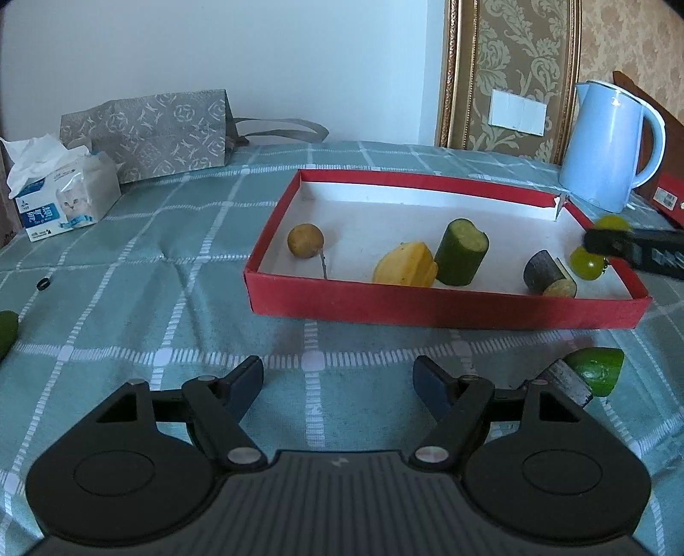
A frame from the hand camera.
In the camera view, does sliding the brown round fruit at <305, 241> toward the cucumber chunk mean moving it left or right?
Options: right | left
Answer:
right
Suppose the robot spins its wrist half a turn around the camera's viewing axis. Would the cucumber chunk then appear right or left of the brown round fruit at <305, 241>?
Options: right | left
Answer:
left
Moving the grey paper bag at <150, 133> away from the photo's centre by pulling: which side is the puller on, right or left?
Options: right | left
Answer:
left
